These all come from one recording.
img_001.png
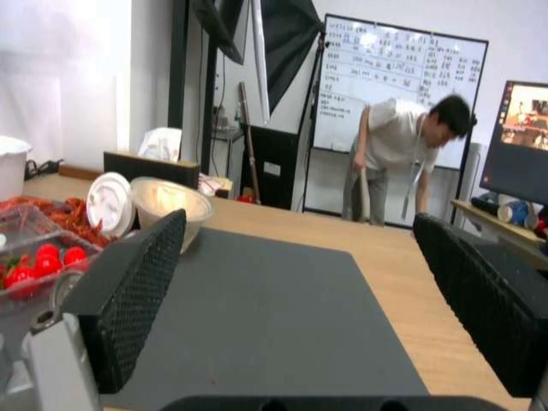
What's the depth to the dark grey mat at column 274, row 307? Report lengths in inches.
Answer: roughly 15.9 inches
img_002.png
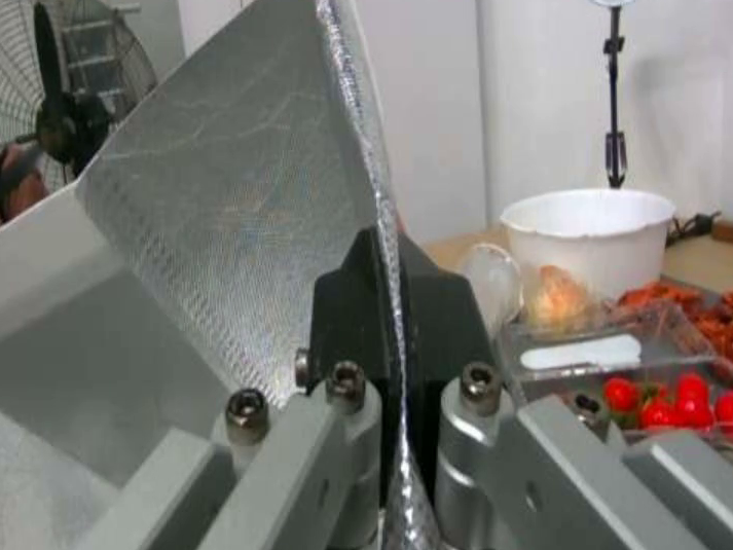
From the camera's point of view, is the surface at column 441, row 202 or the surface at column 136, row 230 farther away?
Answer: the surface at column 441, row 202
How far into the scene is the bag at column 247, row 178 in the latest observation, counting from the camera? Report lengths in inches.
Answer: roughly 7.3 inches
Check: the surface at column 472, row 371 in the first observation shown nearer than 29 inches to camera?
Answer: yep
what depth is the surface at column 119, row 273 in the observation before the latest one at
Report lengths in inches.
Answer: roughly 3.0 inches
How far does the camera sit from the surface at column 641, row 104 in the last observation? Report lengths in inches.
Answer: roughly 39.7 inches
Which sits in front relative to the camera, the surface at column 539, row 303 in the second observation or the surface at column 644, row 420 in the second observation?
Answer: the surface at column 644, row 420 in the second observation
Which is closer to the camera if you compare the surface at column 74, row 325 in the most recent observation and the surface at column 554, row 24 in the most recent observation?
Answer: the surface at column 74, row 325 in the most recent observation
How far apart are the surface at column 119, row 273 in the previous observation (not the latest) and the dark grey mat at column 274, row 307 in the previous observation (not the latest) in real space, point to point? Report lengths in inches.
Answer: roughly 13.5 inches
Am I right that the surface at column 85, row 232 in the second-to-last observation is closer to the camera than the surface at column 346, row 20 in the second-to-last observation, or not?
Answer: yep
